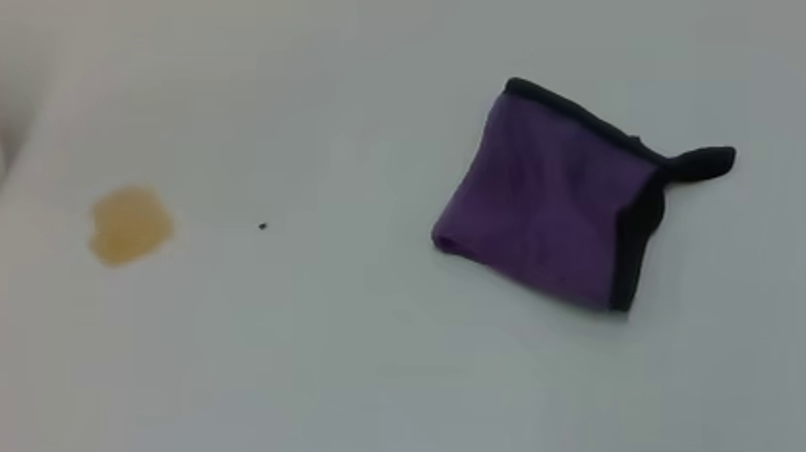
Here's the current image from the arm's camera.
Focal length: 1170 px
If the gripper were lined up over the purple rag but meant to reach the stain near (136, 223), which way should it shift in the image, left or right?
A. right B. left

B

After a 90-degree clockwise rotation of the image, is the purple rag positioned above or below the stain?
A. below B. above

A

